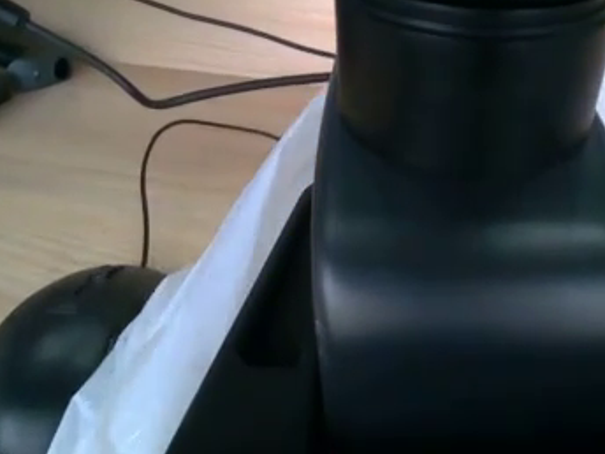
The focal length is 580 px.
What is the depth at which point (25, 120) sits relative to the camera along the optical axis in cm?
43.1

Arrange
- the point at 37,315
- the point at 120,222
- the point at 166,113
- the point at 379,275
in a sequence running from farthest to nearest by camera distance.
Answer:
the point at 166,113
the point at 120,222
the point at 37,315
the point at 379,275

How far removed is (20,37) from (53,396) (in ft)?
1.22

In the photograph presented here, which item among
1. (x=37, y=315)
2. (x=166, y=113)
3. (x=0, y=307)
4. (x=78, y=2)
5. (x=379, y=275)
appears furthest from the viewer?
(x=78, y=2)

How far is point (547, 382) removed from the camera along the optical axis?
0.06 m

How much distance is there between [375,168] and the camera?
68 mm

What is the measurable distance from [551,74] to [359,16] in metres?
0.02

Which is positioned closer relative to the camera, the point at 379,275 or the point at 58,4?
the point at 379,275

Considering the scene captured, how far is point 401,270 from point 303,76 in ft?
1.28

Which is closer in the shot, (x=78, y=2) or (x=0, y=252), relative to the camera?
(x=0, y=252)

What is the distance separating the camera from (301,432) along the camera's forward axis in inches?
2.81

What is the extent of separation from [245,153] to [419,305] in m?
0.32

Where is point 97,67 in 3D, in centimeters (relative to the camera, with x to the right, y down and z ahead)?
(-15.8, -12.5, 48.4)

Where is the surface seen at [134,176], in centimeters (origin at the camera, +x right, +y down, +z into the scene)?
(-9.6, -2.9, 35.8)

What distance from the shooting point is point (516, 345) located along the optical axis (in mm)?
60

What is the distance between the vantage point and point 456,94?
0.195 feet

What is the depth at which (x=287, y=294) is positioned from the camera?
9.2cm

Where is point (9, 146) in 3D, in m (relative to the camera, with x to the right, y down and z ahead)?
(-0.183, -0.051, 0.401)

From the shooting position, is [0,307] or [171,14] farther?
[171,14]

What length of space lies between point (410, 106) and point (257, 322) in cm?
4.1

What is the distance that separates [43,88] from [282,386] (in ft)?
1.50

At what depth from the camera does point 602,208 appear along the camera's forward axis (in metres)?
0.06

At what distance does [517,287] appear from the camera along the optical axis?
0.06m
